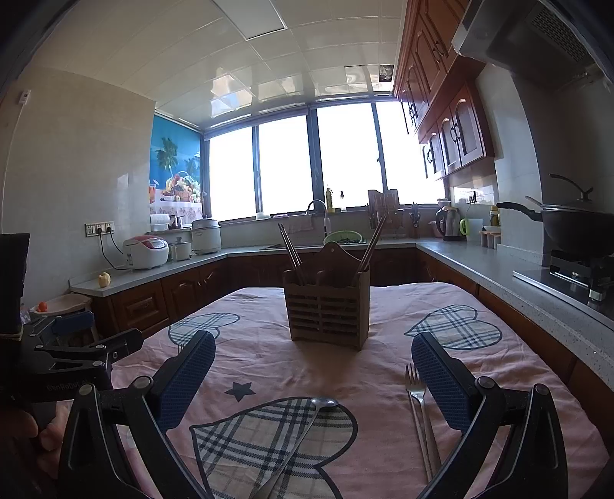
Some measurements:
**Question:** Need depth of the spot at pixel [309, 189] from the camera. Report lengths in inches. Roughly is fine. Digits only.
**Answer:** 95

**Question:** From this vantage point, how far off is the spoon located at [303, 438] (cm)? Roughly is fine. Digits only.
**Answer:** 21

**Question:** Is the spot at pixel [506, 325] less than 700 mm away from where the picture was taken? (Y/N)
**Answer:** Y

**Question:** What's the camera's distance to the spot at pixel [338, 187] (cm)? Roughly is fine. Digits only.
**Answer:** 234

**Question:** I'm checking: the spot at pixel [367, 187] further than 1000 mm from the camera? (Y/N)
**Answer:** Y

